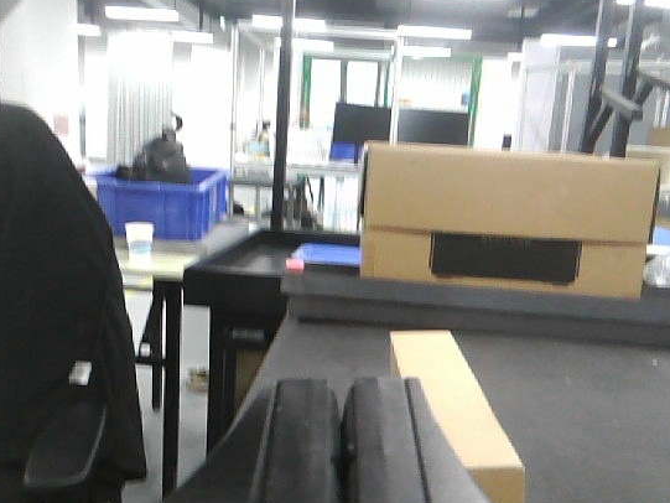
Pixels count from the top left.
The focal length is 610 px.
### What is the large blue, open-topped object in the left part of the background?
A plastic bin

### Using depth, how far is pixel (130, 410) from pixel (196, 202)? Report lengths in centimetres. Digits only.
74.1

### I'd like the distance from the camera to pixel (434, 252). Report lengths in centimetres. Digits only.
103.2

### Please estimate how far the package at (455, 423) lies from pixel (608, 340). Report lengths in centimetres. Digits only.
73.2

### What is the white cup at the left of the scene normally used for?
It is normally used for holding a beverage.

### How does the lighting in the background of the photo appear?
The background is very bright, with the ceiling lights appearing overexposed.

